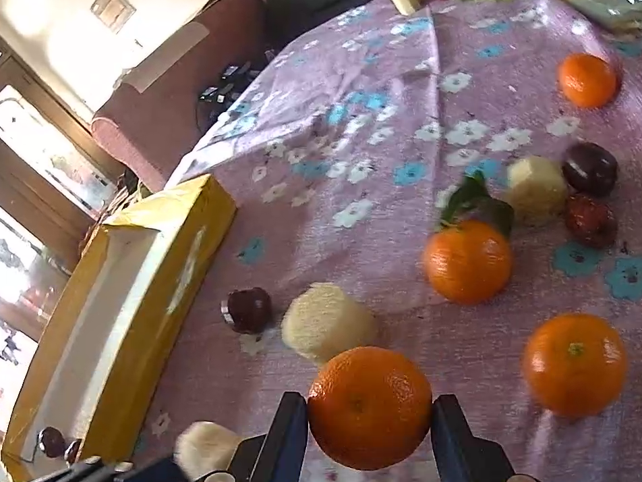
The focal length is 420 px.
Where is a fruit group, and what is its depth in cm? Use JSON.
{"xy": [369, 399], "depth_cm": 10.7}
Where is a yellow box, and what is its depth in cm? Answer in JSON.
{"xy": [107, 341], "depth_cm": 34.7}
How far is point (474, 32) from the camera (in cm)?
32.5
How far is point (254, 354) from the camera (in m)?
0.235
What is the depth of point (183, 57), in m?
1.251
